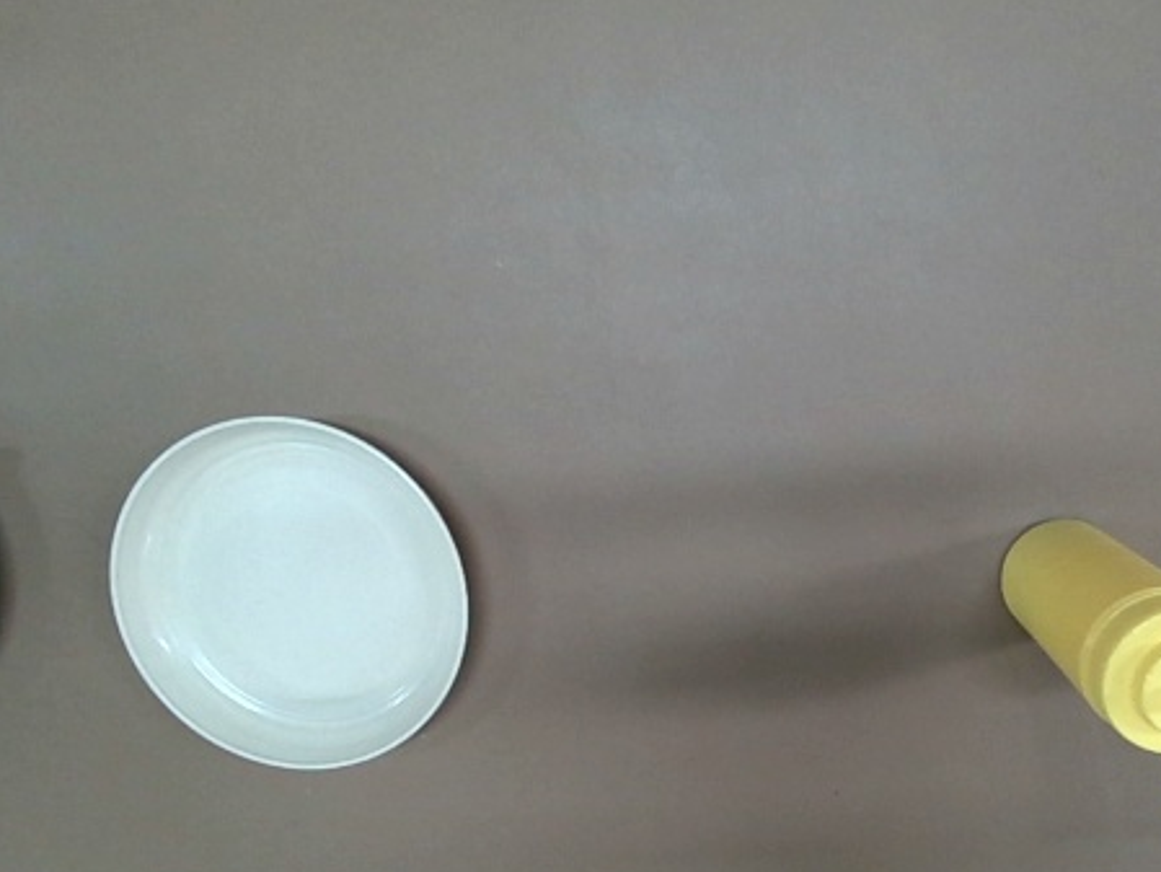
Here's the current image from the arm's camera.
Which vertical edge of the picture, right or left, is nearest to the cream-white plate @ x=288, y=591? Left.
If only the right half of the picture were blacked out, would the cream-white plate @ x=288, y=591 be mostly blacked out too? No.
